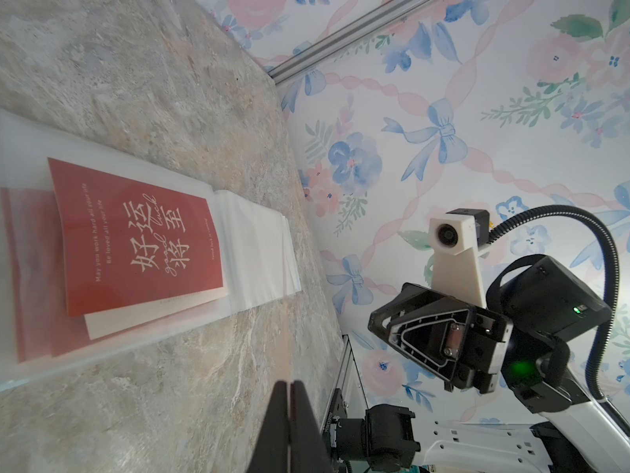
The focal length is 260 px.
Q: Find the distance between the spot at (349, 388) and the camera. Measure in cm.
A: About 69.4 cm from the camera.
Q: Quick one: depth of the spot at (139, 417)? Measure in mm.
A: Looks like 186 mm.
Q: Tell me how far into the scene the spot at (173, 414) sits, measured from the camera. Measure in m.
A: I'd say 0.213 m.
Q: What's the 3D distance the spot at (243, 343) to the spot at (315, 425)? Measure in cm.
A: About 28.3 cm apart.
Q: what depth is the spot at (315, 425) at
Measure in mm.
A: About 72 mm from the camera.
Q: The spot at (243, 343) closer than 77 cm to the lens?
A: Yes
